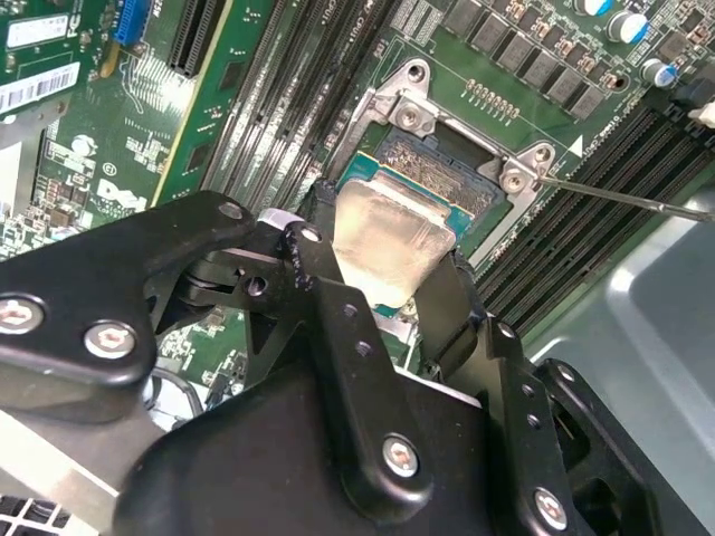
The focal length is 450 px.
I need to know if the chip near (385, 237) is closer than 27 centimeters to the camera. Yep
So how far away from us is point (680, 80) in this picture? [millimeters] ~142 millimeters
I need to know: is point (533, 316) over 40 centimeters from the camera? Nope
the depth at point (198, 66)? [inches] ~5.7 inches
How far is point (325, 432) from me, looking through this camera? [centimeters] ~6.7 centimeters
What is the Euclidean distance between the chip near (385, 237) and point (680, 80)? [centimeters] ~10.8 centimeters
